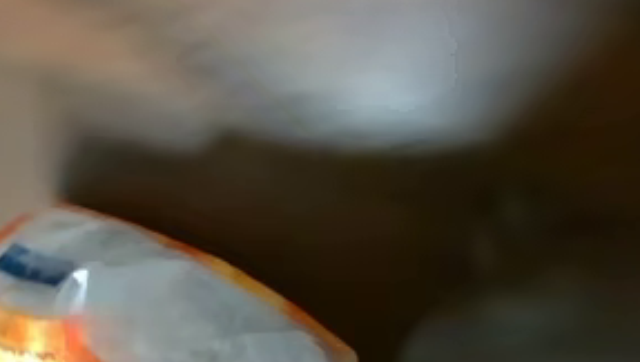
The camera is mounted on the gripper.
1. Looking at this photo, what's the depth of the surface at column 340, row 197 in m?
0.079
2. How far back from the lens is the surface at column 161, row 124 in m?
0.084
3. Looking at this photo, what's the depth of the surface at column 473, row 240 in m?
0.075
